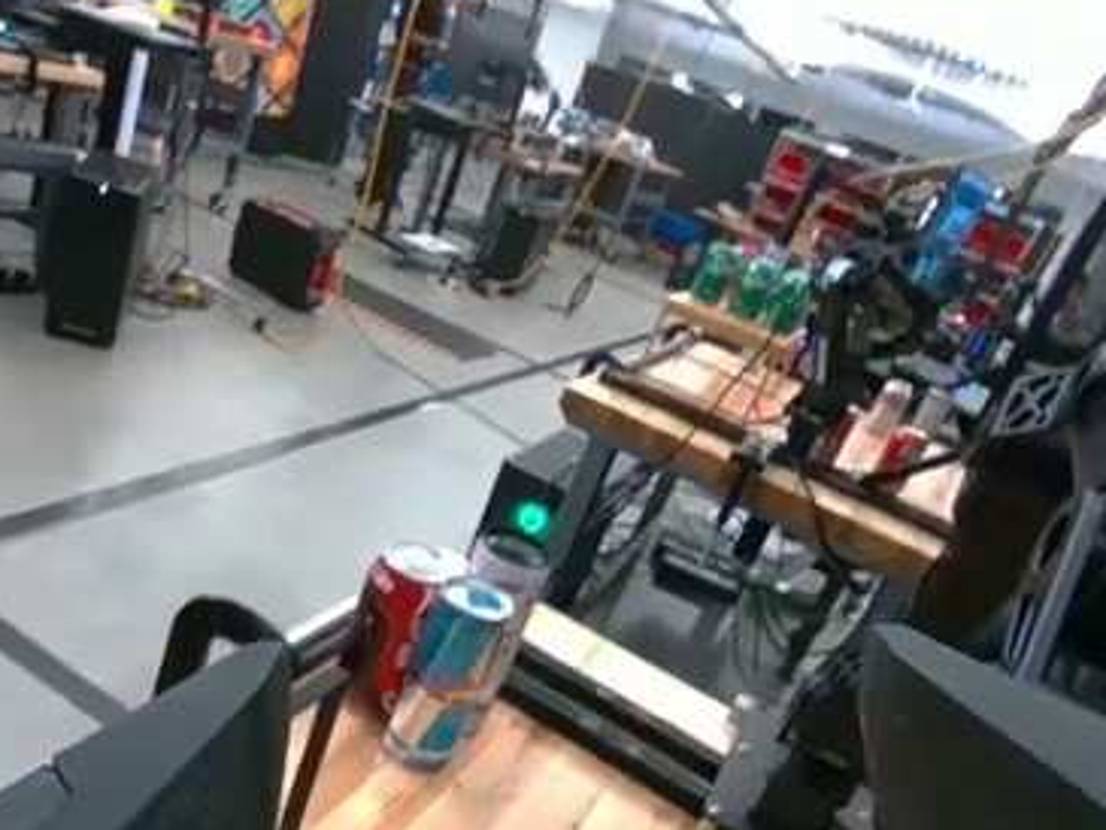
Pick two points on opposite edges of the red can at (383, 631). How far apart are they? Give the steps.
Actual span ≈ 12.8 cm
Opposite edges: (351, 691), (430, 548)
Span in the image = √((430 − 351)² + (691 − 548)²) = 163 px
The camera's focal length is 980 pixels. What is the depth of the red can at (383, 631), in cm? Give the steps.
Depth = focal length × actual span / span in the image = 980 × 12.8 / 163 = 77.0 cm
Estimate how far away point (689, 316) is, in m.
2.197
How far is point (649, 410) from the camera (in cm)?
192.9
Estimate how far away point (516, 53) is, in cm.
548.2
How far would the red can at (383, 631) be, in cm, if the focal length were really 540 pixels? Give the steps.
Depth = focal length × actual span / span in the image = 540 × 12.8 / 163 = 42.4 cm
